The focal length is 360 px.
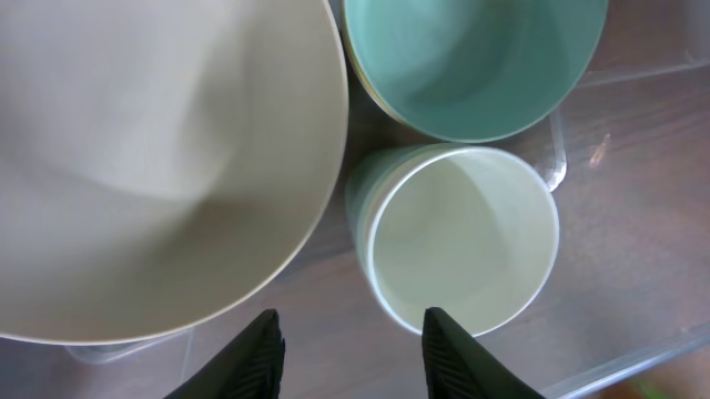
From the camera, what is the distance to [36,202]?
175 millimetres

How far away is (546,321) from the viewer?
0.294 metres

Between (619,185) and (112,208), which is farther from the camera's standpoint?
(619,185)

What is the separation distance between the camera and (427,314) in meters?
0.091

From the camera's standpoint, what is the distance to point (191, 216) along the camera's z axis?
19.6 centimetres

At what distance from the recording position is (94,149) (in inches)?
7.21

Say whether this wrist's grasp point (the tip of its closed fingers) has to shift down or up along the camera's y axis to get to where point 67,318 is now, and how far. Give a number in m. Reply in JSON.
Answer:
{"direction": "down", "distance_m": 0.019}

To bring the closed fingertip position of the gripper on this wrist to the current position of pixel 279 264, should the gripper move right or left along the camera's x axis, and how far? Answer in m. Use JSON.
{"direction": "left", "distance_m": 0.034}

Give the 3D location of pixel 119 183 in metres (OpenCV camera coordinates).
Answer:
(-0.125, -0.009, 0.188)

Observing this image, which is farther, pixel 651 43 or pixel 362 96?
pixel 651 43

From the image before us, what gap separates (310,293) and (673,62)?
0.994 ft

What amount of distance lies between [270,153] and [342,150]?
0.164 ft

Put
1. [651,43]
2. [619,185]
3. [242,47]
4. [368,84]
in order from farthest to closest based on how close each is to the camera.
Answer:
[619,185] > [651,43] > [242,47] > [368,84]

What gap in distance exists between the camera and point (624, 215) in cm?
27.8

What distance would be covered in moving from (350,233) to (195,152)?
0.109 m

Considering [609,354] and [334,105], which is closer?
[334,105]

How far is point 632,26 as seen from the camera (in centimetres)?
23.9

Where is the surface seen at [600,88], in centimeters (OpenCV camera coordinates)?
(16.9, -7.8, 24.7)

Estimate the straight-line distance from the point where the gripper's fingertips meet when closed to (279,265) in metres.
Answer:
0.076

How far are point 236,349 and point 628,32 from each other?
303 millimetres

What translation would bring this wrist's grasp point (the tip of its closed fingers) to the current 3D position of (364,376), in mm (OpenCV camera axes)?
(7, 103, 183)

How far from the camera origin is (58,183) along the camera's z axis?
180 millimetres

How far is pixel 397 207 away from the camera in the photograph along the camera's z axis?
0.236m

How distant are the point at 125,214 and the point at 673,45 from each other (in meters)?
0.366

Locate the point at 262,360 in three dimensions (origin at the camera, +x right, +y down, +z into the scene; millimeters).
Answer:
(-20, 34, 76)

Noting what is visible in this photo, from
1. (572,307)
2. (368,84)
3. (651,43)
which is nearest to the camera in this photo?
(368,84)

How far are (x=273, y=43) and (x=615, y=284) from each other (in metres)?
0.317
